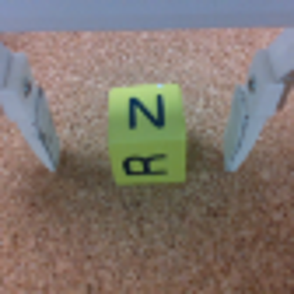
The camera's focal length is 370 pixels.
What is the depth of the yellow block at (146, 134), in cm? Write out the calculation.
True size ≈ 3.1 cm
Edge pixels: (110, 134), (183, 134)
Apparent size = 183 - 110 = 73 px
Depth = focal length · true size / apparent size = 370 · 3.1 / 73 = 15.7 cm
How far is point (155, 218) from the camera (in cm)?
16.3
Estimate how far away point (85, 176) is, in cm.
17.7
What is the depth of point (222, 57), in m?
0.223
